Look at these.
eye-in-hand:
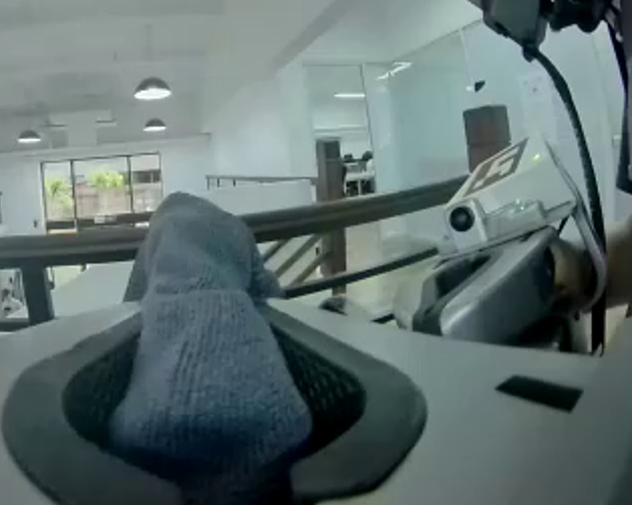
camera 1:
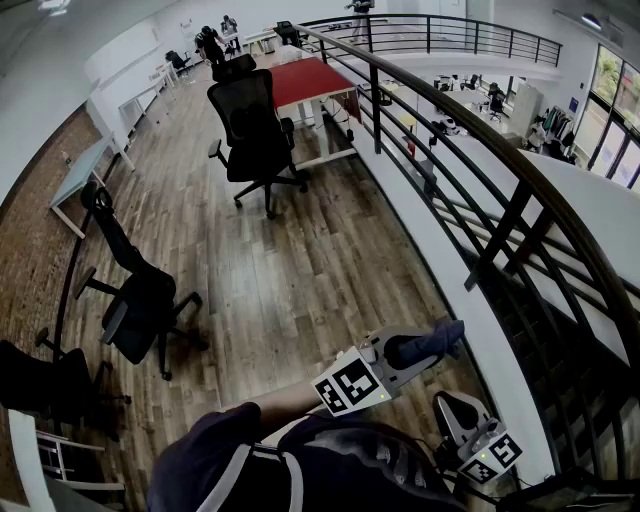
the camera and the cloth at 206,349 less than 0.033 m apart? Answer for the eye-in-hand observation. no
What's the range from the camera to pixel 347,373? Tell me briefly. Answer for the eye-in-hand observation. Maybe 0.078 m.
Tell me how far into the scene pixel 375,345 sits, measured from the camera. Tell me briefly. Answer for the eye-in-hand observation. Somewhere near 0.093 m.
